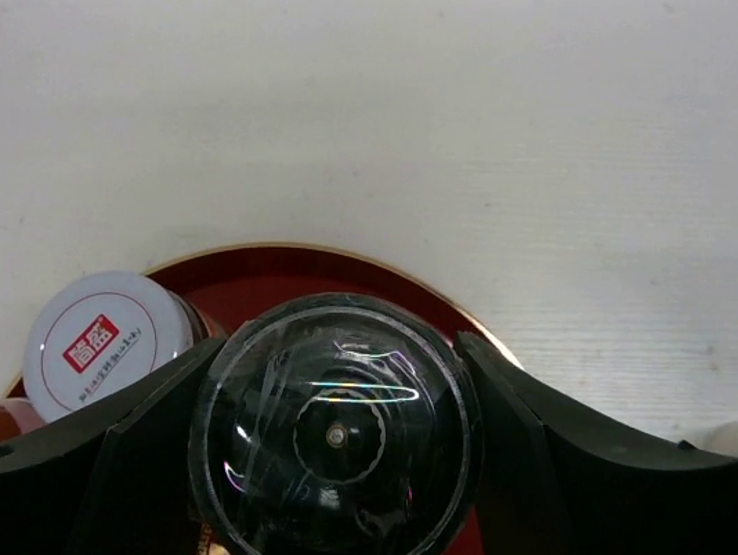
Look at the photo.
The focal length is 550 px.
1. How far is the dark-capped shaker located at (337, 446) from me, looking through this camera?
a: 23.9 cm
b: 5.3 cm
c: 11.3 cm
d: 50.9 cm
c
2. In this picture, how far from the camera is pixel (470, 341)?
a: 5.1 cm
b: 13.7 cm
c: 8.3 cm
b
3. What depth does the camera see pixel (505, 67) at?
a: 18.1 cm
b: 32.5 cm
b
